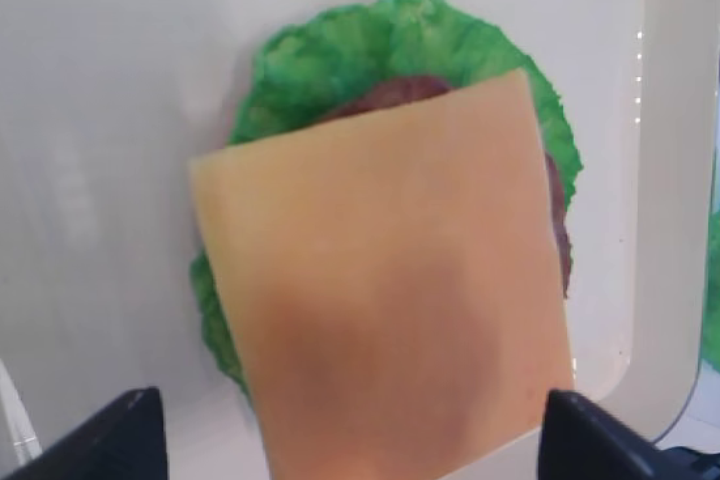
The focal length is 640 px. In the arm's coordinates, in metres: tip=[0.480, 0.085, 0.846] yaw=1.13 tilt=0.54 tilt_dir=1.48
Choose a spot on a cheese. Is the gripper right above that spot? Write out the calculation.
Cheese: pixel (380, 310)
Where the gripper would land: (314, 386)
Error right in the image ≈ 0.015 m
Error up in the image ≈ 0.015 m
Image right, in the arm's axes = (cos(yaw), sin(yaw)) = (cos(1.13), sin(1.13)) = (0.427, 0.904)
Image up, in the arm's axes = (-sin(yaw), cos(yaw)) = (-0.904, 0.427)
Move = error right · image right + error up · image up = 0.015 · (0.427, 0.904) + 0.015 · (-0.904, 0.427) = (-0.007, 0.020) m
Target = tip + move = (0.480, 0.085) + (-0.007, 0.020) = (0.473, 0.105) m
Length of the move = √((-0.007)² + 0.020²) = 0.021 m
Lined up (within 0.02 m)? 0.021 ≥ 0.02, so no
